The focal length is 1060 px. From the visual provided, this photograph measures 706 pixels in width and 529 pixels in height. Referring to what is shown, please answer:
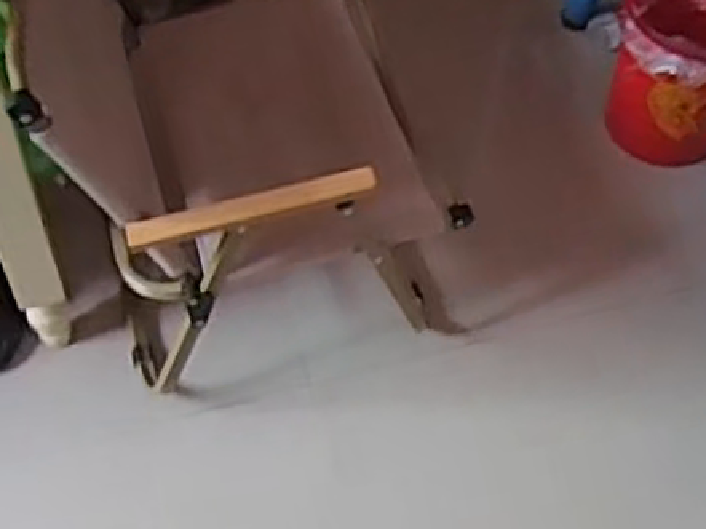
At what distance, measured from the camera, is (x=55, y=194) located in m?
1.276

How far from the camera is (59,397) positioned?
1.499 meters

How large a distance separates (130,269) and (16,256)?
0.443 ft

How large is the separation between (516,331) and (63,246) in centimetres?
64.5

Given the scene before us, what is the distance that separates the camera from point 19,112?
3.135 feet

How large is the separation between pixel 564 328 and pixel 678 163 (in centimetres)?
40.4

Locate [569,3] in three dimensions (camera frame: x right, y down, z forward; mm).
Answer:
(383, -461, 1866)

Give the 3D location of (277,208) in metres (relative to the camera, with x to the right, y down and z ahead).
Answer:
(-0.082, -0.061, 1.162)

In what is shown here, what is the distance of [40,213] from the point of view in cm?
127.8

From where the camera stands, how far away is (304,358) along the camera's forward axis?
152.4 cm

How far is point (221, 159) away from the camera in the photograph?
140.9 centimetres

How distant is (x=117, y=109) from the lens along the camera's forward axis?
1300mm

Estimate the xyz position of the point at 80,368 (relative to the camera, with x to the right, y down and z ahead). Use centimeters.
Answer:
(-38.3, 14.6, 151.3)

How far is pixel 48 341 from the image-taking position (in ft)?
4.832

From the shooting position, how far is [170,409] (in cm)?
150.1
